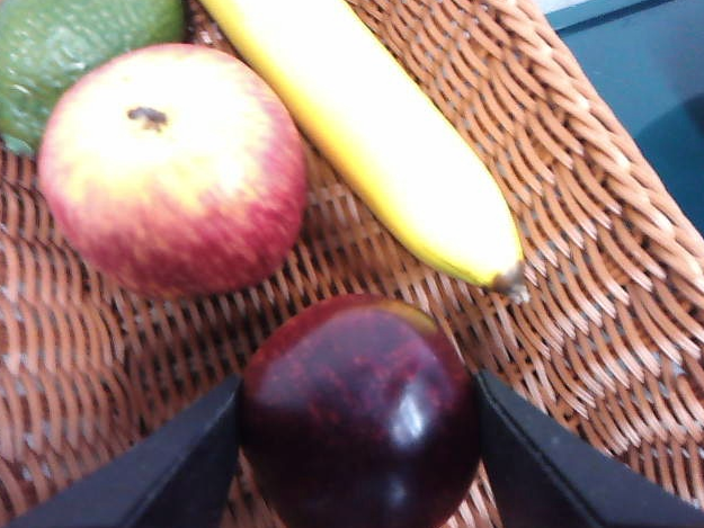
Prompt: Which lies at a shorter distance from the camera: the banana @ (375, 130) or the plum @ (358, 412)?
(A) the plum
(B) the banana
Response: (A) the plum

Prompt: Would you say the surface at (259, 169) sits under 80 millimeters away from the camera?
(A) Yes
(B) No
Response: (B) No

Prompt: Please give distance of the plum @ (358, 412) from the banana @ (375, 130).
(A) 43 millimeters
(B) 92 millimeters
Response: (B) 92 millimeters

Prompt: How far apart are the surface at (492, 143) and the surface at (259, 169) in real space, point to point?
(A) 181 millimeters
(B) 83 millimeters
(C) 122 millimeters
Response: (B) 83 millimeters

Prompt: Measure the straight-line distance from the surface at (389, 72) to the surface at (248, 368).
(A) 105 millimeters
(B) 385 millimeters
(C) 55 millimeters
(D) 201 millimeters
Response: (A) 105 millimeters

Prompt: How far away from the viewer does the surface at (389, 72) sit?
(A) 1057 millimeters
(B) 307 millimeters
(C) 569 millimeters
(D) 165 millimeters
Response: (D) 165 millimeters

Prompt: whats closer to the camera the surface at (446, 247) or the surface at (311, 361)
(A) the surface at (311, 361)
(B) the surface at (446, 247)
Response: (A) the surface at (311, 361)

Prompt: is the surface at (143, 386) closer than 300 millimeters to the camera
(A) No
(B) Yes
Response: (B) Yes

